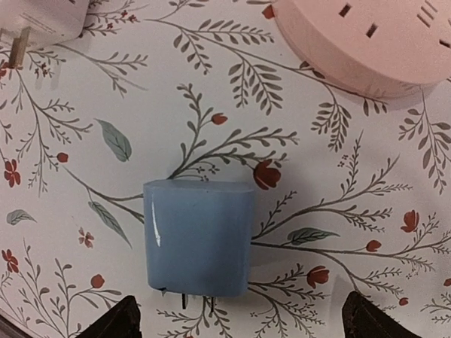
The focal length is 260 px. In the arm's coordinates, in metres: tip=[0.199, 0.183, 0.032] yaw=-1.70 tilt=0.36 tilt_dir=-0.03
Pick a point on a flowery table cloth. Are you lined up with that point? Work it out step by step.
Flowery table cloth: at (190, 89)
Going straight down, the gripper lands at: (242, 284)
Error right in the image ~ -0.021 m
Error up in the image ~ 0.092 m
Image right, in the arm's axes = (cos(yaw), sin(yaw)) = (cos(-1.70), sin(-1.70)) = (-0.129, -0.992)
Image up, in the arm's axes = (-sin(yaw), cos(yaw)) = (0.992, -0.129)
Move = error right * image right + error up * image up = -0.021 * (-0.129, -0.992) + 0.092 * (0.992, -0.129) = (0.094, 0.009) m
Goal = tip + move = (0.199, 0.183) + (0.094, 0.009) = (0.293, 0.192) m
Length of the move = sqrt(0.094**2 + 0.009**2) = 0.094 m
Lined up (within 0.02 m)? 0.094 >= 0.02, so no
